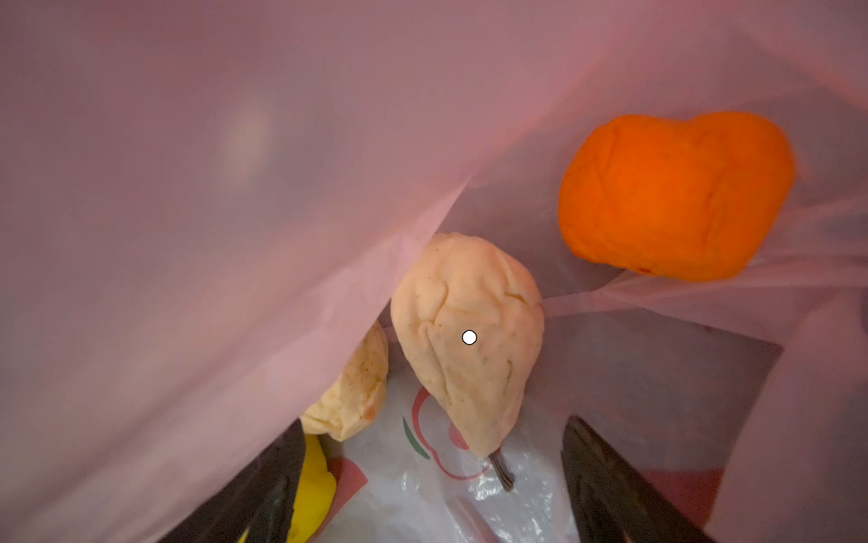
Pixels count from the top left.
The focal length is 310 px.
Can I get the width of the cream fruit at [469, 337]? about 0.058 meters
